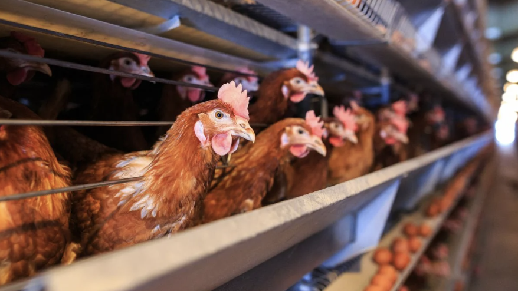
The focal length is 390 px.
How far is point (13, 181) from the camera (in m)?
0.371
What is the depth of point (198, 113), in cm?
43.2
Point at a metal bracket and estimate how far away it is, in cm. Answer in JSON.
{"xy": [161, 26], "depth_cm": 58.3}
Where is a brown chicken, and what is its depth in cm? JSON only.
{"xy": [160, 176], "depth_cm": 42.1}
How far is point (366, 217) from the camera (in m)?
0.813
